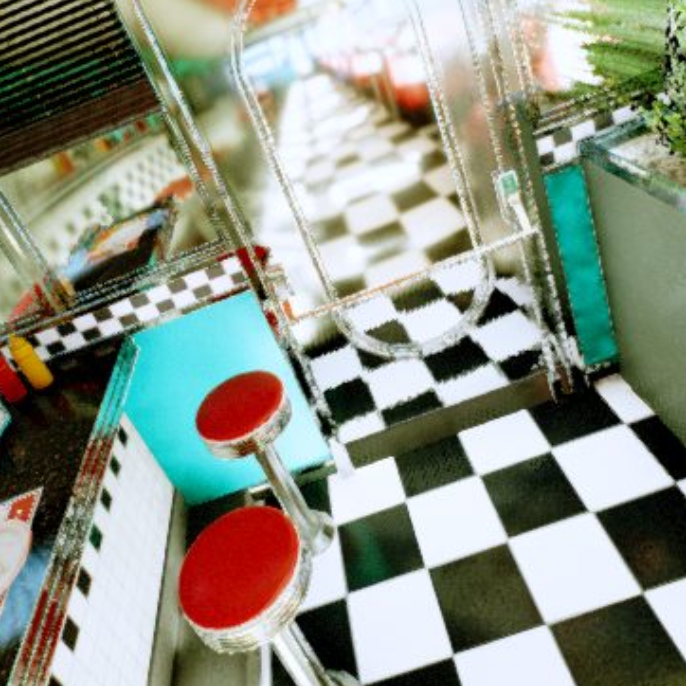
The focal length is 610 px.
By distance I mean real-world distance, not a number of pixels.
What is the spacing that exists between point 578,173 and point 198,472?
216cm

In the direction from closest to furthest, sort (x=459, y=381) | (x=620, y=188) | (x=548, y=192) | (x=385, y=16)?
(x=385, y=16), (x=620, y=188), (x=548, y=192), (x=459, y=381)

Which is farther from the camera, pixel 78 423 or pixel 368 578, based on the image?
pixel 368 578

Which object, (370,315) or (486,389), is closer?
(370,315)

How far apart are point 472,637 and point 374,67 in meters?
2.03

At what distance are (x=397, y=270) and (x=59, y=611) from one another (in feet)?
5.43

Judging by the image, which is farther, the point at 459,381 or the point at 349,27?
the point at 459,381

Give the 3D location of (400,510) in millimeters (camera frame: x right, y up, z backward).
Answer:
(241, -701, -2821)

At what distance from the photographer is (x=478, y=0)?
198 centimetres

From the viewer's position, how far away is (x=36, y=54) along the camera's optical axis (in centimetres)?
190

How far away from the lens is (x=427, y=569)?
8.45ft

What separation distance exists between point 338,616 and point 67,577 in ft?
4.02

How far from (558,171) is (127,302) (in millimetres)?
1808

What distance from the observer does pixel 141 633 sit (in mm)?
2296

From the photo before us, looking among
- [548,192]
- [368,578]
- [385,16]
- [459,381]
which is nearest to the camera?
[385,16]

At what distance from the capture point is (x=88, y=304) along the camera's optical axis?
7.92 feet

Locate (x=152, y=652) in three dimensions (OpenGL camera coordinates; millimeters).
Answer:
(-684, -1071, -2325)

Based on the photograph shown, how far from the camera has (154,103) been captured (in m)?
1.96

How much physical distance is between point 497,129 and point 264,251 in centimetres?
102

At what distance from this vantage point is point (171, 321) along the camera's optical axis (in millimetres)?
2521

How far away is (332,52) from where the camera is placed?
2.02 metres

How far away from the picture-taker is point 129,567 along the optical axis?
2.35 meters

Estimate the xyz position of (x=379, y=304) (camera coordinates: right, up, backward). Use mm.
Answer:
(154, 183, -2632)
